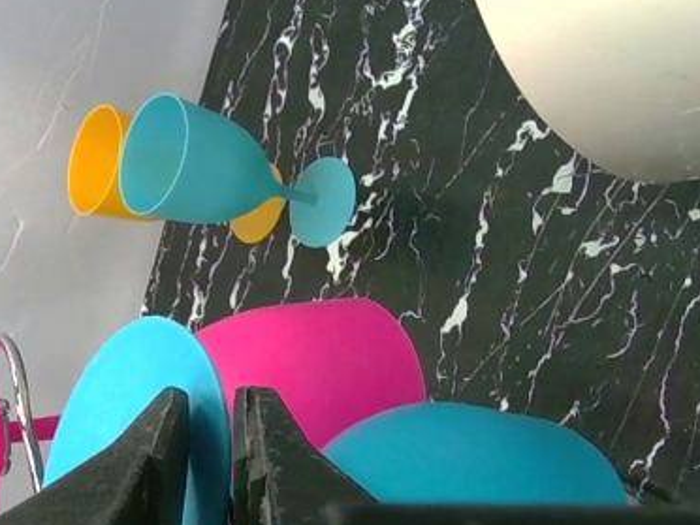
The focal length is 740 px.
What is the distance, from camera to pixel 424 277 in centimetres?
53.3

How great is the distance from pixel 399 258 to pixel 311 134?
0.500 feet

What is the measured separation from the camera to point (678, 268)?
1.381 ft

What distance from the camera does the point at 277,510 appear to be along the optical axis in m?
0.08

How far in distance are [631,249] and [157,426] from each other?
1.239ft

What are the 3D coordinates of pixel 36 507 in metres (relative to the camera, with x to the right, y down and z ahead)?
(-0.035, 0.027, 0.078)

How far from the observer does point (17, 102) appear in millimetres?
666

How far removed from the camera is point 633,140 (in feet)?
0.91

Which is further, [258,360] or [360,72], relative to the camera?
[360,72]

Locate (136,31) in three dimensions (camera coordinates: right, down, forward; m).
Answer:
(-0.211, -0.228, 0.724)

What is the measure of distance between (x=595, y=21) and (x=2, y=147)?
58.7 centimetres

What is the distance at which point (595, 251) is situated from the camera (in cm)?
45.3

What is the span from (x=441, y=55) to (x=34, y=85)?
37.8 cm

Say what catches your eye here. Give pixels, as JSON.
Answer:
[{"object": "blue wine glass", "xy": [478, 467]}]

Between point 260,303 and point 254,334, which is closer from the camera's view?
point 254,334

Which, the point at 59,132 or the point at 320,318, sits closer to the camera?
the point at 320,318

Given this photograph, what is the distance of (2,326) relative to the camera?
714 mm

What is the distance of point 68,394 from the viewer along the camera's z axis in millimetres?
786
